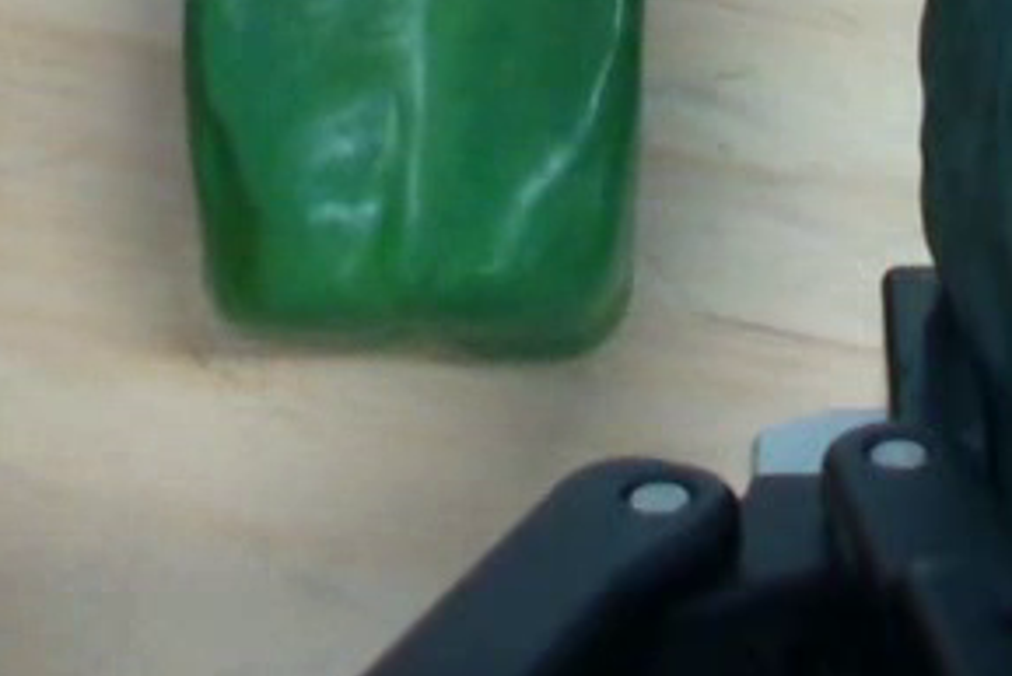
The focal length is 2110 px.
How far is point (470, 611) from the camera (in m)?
0.129
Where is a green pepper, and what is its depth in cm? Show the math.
Location: (418, 82)
Edge pixels: (187, 20), (641, 54)
Apparent size = √((641 - 187)² + (54 - 20)²) = 455 px
Actual size ≈ 5.6 cm
Distance from the camera = focal length · actual size / apparent size = 2110 · 5.6 / 455 = 26.0 cm
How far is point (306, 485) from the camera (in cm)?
30.7
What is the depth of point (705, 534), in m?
0.142
